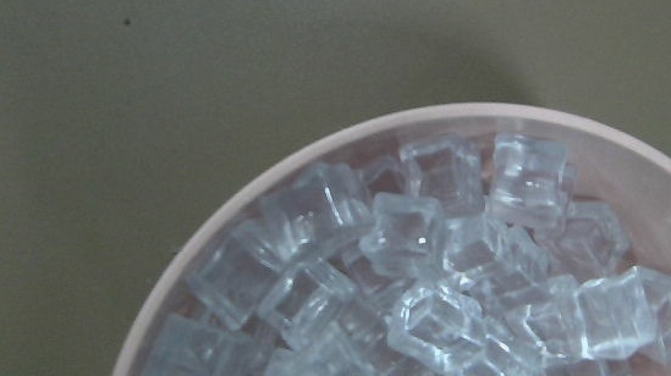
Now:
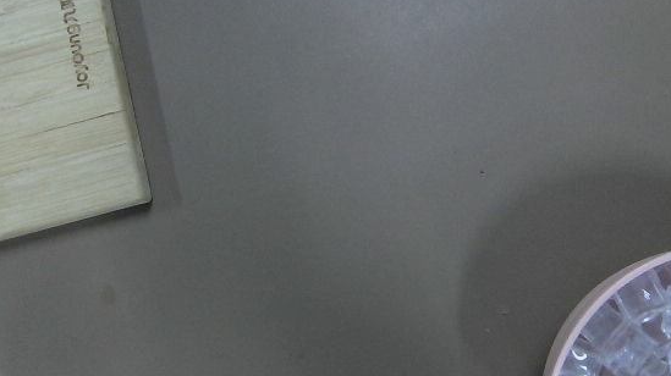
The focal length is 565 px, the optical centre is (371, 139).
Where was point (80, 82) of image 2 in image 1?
out of view
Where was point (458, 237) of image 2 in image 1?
[91, 136]
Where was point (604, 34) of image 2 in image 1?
out of view
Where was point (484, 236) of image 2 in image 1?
[135, 131]
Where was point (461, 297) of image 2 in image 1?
[100, 232]
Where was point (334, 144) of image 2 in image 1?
out of view
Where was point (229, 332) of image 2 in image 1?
out of view
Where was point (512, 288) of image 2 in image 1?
[185, 212]
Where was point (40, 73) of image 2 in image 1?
out of view
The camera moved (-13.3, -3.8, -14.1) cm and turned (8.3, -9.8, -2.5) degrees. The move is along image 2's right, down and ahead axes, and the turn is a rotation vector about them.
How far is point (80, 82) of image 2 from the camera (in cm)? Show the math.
Same point in image 1: out of view, so can't triangulate
Depth ≈ 39.0 cm
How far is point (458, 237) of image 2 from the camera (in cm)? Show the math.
Same point in image 1: (91, 136)
Lens distortion: small
Without the rotation = (91, 136) rotated by (-8.3, 9.8, 2.5) degrees = (200, 206)
Disparity in x = 200 - 458 = -258 px
Pixels from centre = 200 - 371 = -171 px
Depth = (focal length · move right - pixels from centre · move ahead) / disparity = (565 · (-13.3) - (-171) · (-14.1)) / (-258) = (-7514.5 - 2411.1) / (-258) = -9925.6 / (-258) = 38.5 cm
